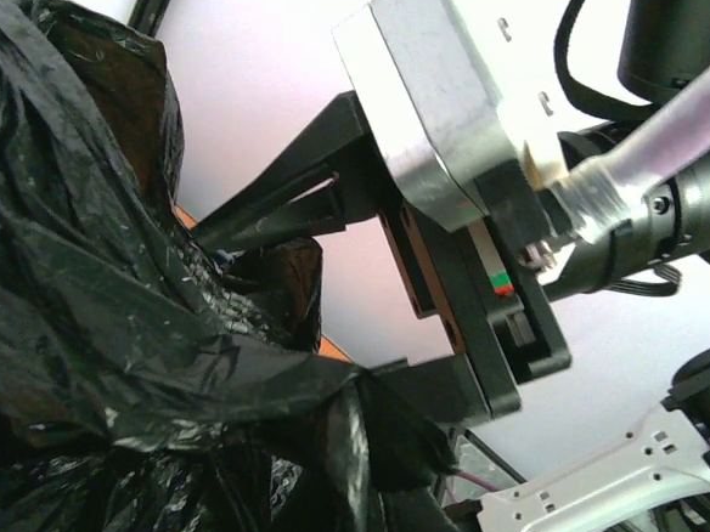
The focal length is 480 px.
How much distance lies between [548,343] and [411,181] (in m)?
0.067

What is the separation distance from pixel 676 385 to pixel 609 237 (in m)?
0.297

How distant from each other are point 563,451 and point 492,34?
2.567ft

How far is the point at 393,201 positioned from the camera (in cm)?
18.5

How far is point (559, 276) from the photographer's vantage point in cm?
15.3

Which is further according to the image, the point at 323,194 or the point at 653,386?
the point at 653,386

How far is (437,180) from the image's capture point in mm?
91

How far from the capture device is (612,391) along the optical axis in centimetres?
67.4

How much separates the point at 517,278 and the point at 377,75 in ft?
0.235

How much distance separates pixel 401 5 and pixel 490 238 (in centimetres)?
6.9

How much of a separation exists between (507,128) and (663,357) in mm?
693

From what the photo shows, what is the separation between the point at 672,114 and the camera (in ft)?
0.266

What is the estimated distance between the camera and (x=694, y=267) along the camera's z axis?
587mm

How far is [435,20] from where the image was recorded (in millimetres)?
88

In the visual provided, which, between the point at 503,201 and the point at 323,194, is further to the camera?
the point at 323,194

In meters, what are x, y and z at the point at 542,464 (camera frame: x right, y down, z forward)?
(0.301, 0.318, 0.749)

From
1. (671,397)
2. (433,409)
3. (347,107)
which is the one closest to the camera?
(433,409)

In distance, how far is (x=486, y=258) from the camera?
13.6 cm

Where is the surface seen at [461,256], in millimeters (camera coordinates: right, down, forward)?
(31, -3, 137)

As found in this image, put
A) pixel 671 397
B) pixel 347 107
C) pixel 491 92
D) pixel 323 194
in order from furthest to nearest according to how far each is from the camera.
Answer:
pixel 671 397 → pixel 323 194 → pixel 347 107 → pixel 491 92

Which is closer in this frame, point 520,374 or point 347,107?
point 520,374

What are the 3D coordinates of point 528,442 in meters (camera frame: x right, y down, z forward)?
(0.275, 0.281, 0.744)

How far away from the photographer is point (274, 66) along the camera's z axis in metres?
0.677
